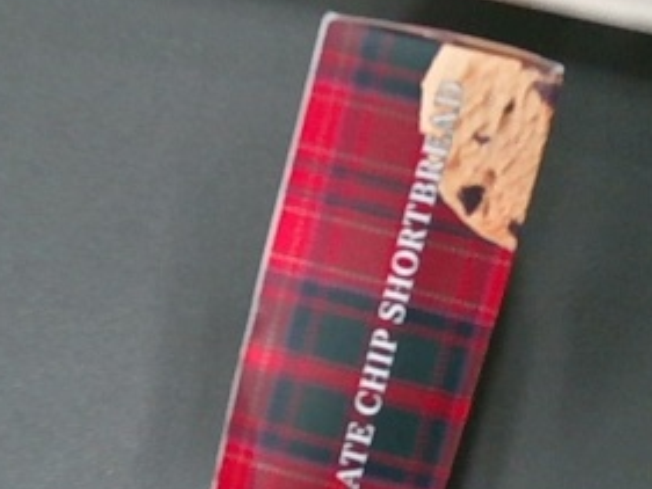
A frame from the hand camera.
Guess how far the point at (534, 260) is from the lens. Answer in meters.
0.234 m.
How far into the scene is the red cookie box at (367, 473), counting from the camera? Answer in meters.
0.147 m.
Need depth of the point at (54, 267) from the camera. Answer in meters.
0.236 m.
